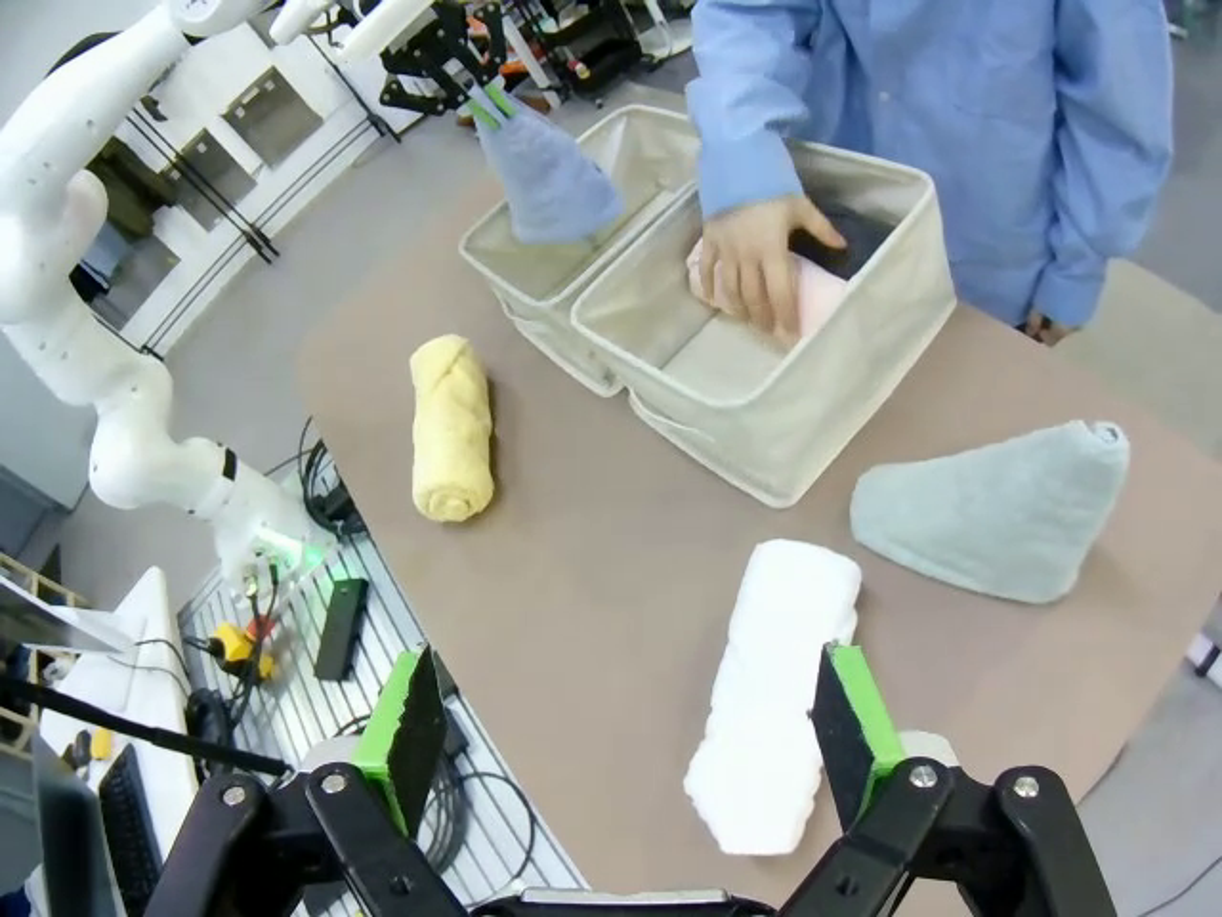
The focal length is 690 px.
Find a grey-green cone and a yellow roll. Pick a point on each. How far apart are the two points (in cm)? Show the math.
Grey-green cone: at (997, 512), depth ≈ 37.8 cm
Yellow roll: at (453, 430), depth ≈ 69.9 cm
Difference in the image plane ≈ 40.4 cm
Depth difference = 69.9 - 37.8 = 32.1 cm
Straight-line distance = √(difference in the image plane² + depth difference²) = √(40.4² + 32.1²) = 51.6 cm
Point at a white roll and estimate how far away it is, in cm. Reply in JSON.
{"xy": [774, 694], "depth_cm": 43.4}
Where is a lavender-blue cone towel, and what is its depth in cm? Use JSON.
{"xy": [545, 176], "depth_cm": 57.8}
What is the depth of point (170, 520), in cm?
283.6
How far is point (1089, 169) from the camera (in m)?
0.476
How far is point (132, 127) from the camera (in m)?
3.090
